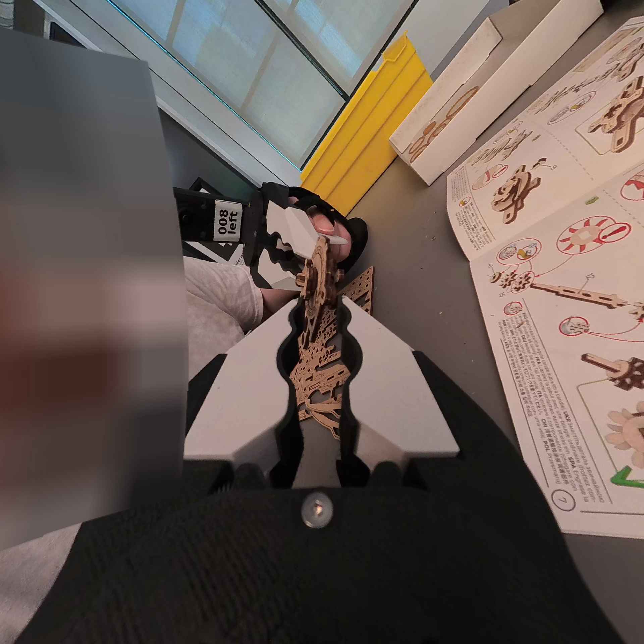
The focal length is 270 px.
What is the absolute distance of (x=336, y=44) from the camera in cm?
213.2

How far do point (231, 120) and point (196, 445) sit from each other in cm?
307.9

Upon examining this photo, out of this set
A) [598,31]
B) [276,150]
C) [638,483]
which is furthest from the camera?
[276,150]

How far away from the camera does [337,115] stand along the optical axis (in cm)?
240.6

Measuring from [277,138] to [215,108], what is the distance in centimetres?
56.7

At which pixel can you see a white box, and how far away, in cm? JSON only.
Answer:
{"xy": [463, 114], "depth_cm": 26.2}

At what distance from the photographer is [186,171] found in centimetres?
136.3

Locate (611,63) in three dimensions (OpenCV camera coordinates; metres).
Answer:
(0.178, -0.159, 0.166)

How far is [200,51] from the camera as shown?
219.7 centimetres

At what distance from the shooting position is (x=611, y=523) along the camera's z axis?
8.5 centimetres

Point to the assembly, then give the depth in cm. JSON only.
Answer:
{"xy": [318, 275], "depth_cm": 14.2}

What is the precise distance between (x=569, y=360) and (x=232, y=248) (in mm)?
962

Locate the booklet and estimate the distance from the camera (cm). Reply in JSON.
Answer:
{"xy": [557, 297], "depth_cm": 13.2}

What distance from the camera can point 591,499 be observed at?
9.0 centimetres

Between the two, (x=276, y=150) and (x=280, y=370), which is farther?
(x=276, y=150)

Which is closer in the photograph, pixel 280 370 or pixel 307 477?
pixel 280 370

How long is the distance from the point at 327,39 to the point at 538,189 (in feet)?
9.493

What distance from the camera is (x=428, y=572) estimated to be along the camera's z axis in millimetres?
43

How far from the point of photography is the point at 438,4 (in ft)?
6.302

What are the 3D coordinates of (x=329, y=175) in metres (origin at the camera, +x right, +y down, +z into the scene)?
(0.014, -0.257, 0.473)
